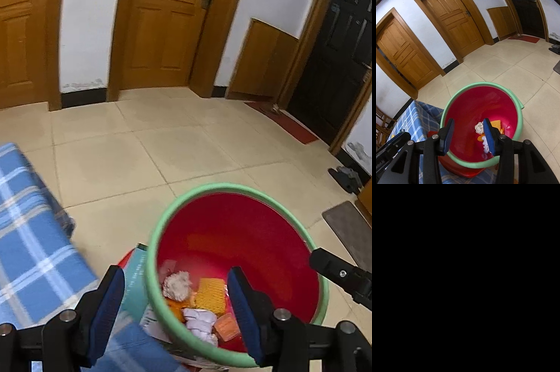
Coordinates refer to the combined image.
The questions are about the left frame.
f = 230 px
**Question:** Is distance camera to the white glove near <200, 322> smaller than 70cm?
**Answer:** yes

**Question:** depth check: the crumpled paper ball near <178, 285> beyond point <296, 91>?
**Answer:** no

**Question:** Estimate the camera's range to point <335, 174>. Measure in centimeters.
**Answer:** 161.1cm

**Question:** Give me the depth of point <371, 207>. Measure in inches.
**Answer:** 50.0in

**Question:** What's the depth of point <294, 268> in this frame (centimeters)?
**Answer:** 31.9cm

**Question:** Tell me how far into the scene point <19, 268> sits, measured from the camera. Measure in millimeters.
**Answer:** 165mm

